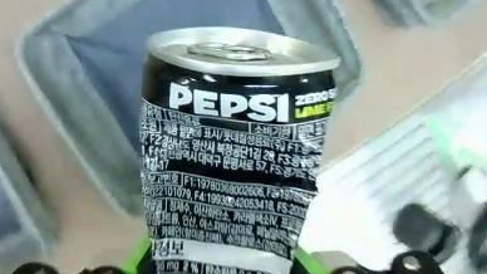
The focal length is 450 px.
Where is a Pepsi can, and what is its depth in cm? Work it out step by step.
Pixel: (231, 172)
Opposite edges: (143, 202), (305, 215)
Apparent size = √((305 − 143)² + (215 − 202)²) = 163 px
True size ≈ 4.1 cm
Depth = focal length × true size ÷ apparent size = 450 × 4.1 ÷ 163 = 11.3 cm
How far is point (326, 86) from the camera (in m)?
0.102
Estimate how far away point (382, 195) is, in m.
0.713
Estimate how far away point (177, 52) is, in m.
0.107
